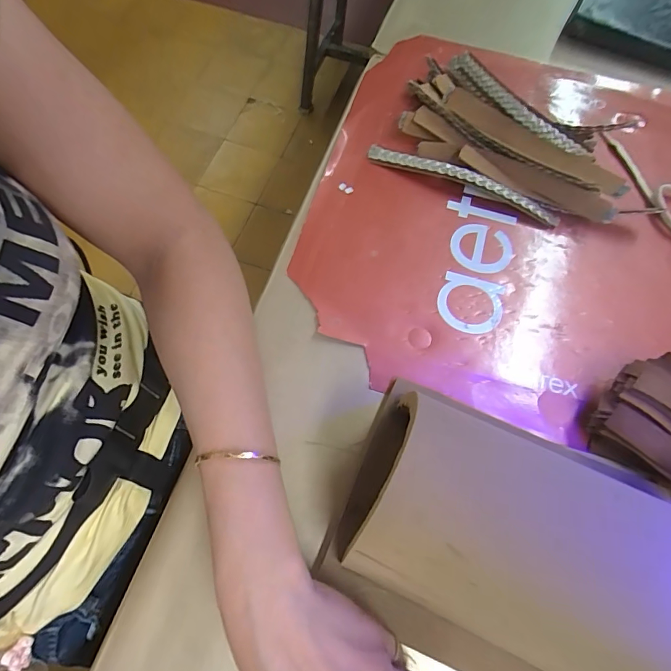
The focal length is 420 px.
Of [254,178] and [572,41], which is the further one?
[254,178]

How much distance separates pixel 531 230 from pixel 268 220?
3.144 feet

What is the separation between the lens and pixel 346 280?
1.201ft

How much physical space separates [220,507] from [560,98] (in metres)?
0.522

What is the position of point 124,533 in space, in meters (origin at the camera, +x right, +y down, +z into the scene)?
(-0.155, 0.145, 0.312)

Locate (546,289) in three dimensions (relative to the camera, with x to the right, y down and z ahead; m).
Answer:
(0.184, -0.040, 0.370)

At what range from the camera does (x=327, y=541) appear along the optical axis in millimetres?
286

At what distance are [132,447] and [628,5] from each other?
27.45 inches

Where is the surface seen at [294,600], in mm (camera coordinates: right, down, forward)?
(-22, 139, 223)

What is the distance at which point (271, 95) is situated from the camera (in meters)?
1.396

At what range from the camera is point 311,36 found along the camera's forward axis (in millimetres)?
1238

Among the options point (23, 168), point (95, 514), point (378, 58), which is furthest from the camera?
point (378, 58)

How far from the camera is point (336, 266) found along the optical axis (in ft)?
1.218

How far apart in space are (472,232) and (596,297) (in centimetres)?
12.1

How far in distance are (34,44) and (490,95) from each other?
39.3 cm

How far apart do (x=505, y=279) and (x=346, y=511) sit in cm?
23.6

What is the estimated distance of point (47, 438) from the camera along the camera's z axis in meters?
0.250

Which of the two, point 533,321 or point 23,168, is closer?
point 23,168

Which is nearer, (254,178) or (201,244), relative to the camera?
(201,244)

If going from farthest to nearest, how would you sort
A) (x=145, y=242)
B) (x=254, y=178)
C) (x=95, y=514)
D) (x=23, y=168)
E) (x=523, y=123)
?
(x=254, y=178) → (x=523, y=123) → (x=95, y=514) → (x=145, y=242) → (x=23, y=168)

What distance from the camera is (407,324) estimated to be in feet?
1.153

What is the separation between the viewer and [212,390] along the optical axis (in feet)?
0.790

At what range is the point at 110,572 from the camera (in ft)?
1.070
